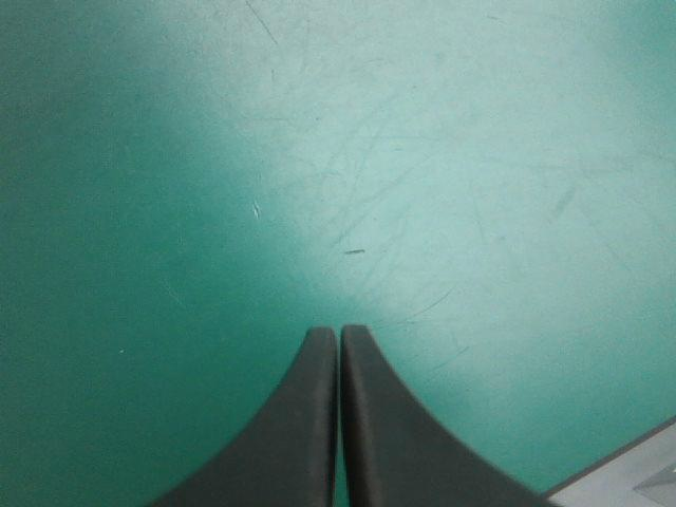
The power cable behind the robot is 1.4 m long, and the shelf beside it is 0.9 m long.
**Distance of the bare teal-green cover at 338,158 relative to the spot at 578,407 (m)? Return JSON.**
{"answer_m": 0.153}

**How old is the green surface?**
I can't tell the age of the green surface from a photo.

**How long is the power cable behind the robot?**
1.4 m

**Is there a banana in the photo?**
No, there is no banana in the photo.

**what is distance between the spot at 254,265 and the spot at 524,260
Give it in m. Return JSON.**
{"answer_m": 0.124}

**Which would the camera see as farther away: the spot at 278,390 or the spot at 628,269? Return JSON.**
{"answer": "spot at 628,269"}

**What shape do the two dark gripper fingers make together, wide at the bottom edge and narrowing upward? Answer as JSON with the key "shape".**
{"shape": "triangle"}

